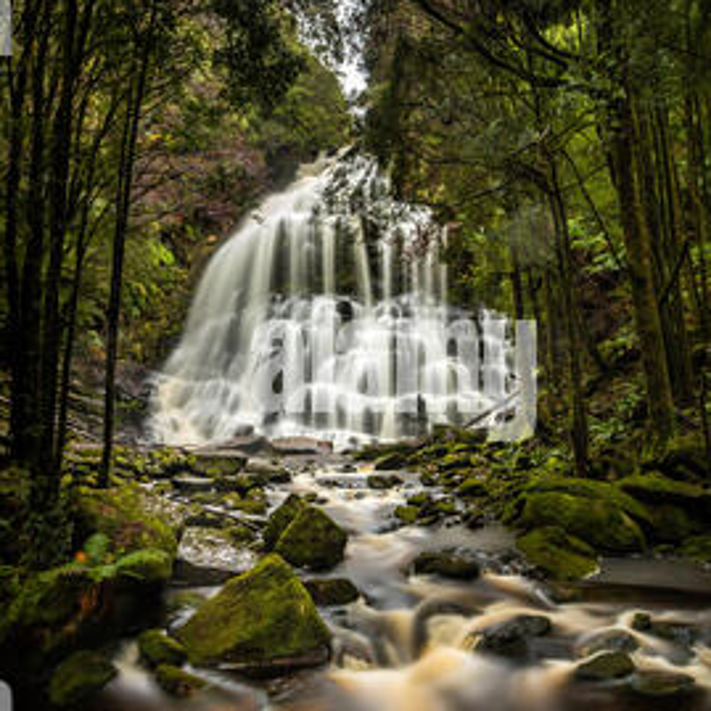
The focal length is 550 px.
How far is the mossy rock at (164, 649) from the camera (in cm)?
378.1
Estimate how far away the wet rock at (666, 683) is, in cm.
340.8
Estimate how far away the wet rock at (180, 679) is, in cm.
351.2
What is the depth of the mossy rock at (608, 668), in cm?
363.9
